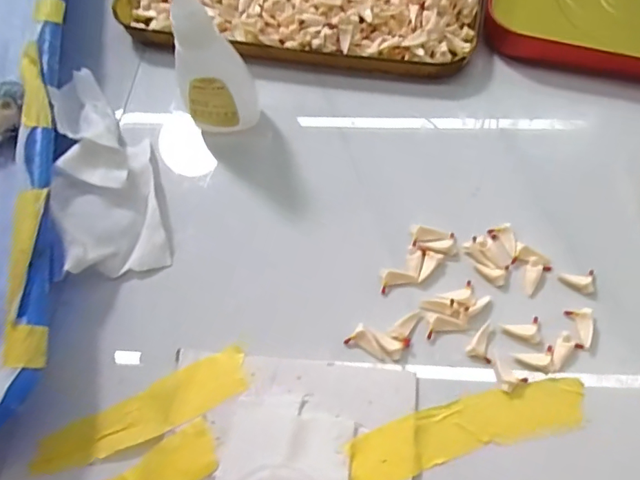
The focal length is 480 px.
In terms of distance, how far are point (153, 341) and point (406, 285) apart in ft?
0.363

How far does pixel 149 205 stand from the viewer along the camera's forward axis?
0.228 metres

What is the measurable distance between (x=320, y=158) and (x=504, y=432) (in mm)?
148

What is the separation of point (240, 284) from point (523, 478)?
13.5 cm

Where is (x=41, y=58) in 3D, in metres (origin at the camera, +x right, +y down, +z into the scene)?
(-0.131, -0.086, 0.245)

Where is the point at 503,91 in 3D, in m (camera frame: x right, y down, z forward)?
(0.097, -0.078, 0.247)

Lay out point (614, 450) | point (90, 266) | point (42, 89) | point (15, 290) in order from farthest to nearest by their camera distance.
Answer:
point (42, 89) → point (90, 266) → point (15, 290) → point (614, 450)

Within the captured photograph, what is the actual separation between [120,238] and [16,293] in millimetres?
47

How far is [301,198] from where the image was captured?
22.8cm

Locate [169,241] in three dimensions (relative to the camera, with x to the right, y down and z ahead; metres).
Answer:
(-0.067, 0.001, 0.224)

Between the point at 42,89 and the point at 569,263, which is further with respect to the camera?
the point at 42,89

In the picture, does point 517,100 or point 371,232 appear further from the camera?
point 517,100

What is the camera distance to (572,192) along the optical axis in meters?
0.215

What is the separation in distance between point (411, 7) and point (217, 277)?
6.79 inches

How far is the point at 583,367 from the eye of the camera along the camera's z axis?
17.9 centimetres

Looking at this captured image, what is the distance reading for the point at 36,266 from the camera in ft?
0.636

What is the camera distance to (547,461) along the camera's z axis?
16.6 centimetres

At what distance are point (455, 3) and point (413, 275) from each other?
0.514 ft

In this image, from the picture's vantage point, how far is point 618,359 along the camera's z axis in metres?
0.179

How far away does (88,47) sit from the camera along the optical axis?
0.913 ft

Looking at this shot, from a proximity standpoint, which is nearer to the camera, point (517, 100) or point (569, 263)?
point (569, 263)

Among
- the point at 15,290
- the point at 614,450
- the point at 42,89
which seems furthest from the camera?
the point at 42,89

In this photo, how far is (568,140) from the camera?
8.88 inches
